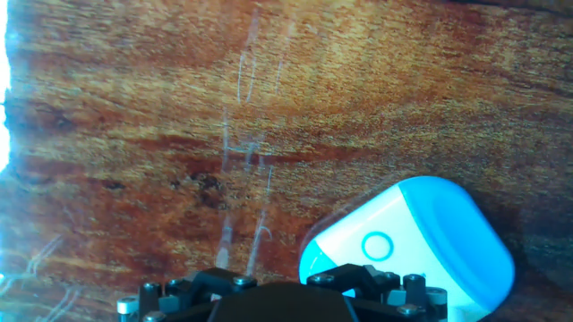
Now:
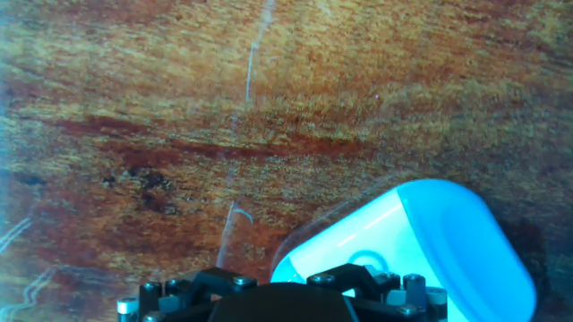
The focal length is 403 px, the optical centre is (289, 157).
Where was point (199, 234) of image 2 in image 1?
[243, 225]
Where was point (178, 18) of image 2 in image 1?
[230, 62]
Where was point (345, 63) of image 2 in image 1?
[354, 90]
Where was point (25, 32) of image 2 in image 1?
[116, 75]
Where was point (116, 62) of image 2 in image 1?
[184, 95]
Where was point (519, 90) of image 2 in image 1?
[489, 106]
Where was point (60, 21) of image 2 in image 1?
[142, 66]
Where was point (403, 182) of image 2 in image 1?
[403, 179]
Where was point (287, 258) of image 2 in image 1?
[314, 242]
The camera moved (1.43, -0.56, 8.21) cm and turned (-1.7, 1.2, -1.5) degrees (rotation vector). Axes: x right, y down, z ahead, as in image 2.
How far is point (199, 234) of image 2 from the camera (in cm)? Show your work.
Match in image 1: (243, 225)
Lens distortion: small
Without the rotation = (243, 225) rotated by (1.7, -1.2, 1.5) degrees = (233, 212)
Shift in x = 233 − 199 = 34 px
Pixels from centre = 233 − 289 = -56 px
Depth = (focal length × move right − pixels from centre × move ahead) ÷ shift = (403 × 1.43 − (-56) × 8.21) ÷ 34 = (576.29 − (-459.76)) ÷ 34 = 1036.05 ÷ 34 = 30.5 cm
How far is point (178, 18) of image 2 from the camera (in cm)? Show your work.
Match in image 1: (230, 62)
Lens distortion: small
Without the rotation = (230, 62) rotated by (1.7, -1.2, 1.5) degrees = (224, 47)
Shift in x = 224 − 178 = 46 px
Pixels from centre = 224 − 289 = -65 px
Depth = (focal length × move right − pixels from centre × move ahead) ÷ shift = (403 × 1.43 − (-65) × 8.21) ÷ 46 = (576.29 − (-533.65)) ÷ 46 = 1109.94 ÷ 46 = 24.1 cm
